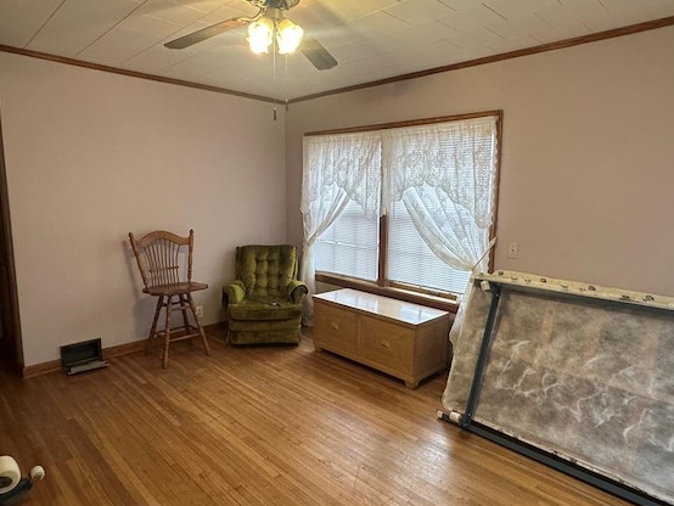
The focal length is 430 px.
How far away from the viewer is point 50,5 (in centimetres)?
245

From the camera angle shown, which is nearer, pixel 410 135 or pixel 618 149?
pixel 618 149

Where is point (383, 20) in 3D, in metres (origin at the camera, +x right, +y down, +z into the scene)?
(0.27, -1.35, 2.48)

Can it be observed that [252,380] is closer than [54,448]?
No

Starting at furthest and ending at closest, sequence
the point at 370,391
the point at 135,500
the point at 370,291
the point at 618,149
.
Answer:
the point at 370,291 > the point at 370,391 > the point at 618,149 > the point at 135,500

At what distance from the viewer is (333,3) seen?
227 centimetres

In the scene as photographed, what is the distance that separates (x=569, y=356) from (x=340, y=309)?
1887mm

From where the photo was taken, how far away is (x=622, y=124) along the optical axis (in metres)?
2.55

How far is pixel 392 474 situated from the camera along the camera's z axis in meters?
2.30

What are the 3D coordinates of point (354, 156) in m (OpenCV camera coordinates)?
(0.17, -0.93, 4.12)

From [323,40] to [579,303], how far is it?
2.33m

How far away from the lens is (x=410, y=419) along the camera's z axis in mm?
2858

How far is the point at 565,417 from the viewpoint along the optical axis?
2.39 m

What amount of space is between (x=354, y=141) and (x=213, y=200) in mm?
1561

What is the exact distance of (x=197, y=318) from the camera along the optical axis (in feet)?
13.5

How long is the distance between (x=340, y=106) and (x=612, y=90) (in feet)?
7.94

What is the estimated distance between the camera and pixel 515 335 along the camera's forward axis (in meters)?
2.71

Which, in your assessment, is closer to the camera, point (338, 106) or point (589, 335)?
point (589, 335)

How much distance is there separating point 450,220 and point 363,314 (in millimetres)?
1052

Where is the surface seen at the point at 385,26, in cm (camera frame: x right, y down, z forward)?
(29, -136, 257)

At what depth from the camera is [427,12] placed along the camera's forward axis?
92.9 inches

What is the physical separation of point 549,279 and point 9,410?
368 cm

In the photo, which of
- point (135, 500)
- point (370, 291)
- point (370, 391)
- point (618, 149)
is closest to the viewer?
point (135, 500)
